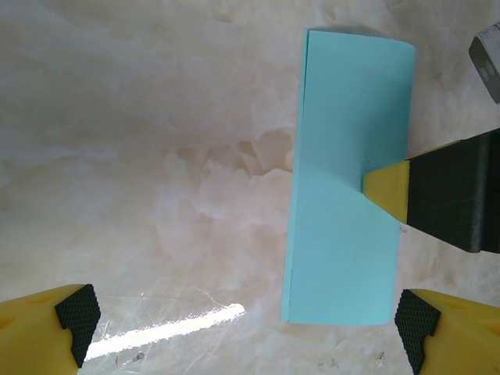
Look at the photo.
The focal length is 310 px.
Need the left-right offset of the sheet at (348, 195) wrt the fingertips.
Best guess: 0.069m to the right.

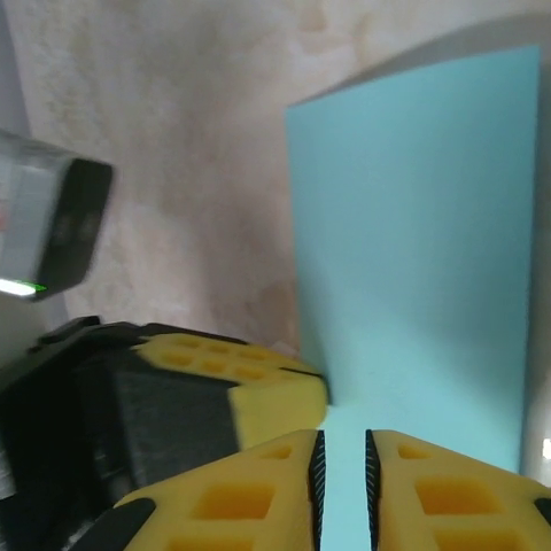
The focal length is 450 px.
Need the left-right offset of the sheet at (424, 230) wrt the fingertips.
Best guess: 0.021m to the right.

